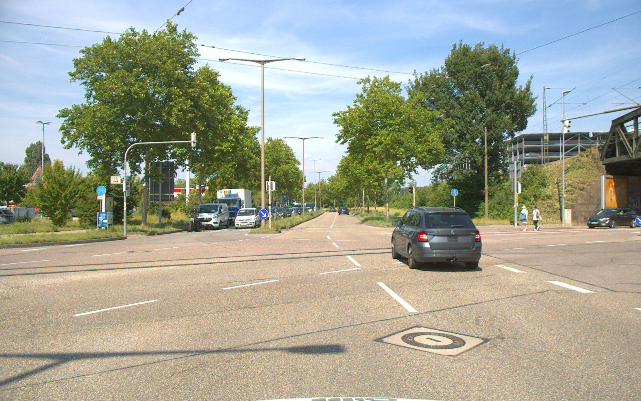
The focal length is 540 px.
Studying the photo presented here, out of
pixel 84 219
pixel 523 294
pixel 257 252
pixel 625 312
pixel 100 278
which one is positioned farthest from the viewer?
pixel 84 219

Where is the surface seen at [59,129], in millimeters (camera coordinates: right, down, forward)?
(-17566, -4231, 35571)

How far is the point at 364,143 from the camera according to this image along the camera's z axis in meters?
49.9

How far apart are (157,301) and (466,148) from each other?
155 ft

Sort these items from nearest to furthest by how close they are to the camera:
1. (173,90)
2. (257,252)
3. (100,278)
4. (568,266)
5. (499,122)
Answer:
(100,278), (568,266), (257,252), (173,90), (499,122)

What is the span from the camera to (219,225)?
41.1 m

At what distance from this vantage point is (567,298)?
8.85 metres

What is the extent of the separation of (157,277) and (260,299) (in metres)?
3.73

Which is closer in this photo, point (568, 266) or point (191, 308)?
point (191, 308)

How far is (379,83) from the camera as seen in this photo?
163 ft

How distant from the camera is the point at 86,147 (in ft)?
121

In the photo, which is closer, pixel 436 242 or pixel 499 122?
pixel 436 242

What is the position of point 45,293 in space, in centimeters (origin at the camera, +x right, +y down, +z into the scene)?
(-493, 161, 949)

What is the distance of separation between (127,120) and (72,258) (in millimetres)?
20854

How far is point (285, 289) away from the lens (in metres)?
9.84

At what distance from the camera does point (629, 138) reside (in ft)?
145

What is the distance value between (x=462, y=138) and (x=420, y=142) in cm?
831

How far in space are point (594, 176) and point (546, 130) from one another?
15.4m

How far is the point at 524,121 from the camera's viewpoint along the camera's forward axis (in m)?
58.1

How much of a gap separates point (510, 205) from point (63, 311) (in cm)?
4483

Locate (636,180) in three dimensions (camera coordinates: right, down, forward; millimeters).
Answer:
(28686, -1481, 49837)

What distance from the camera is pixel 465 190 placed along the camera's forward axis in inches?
2188

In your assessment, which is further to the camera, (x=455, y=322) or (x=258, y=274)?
(x=258, y=274)
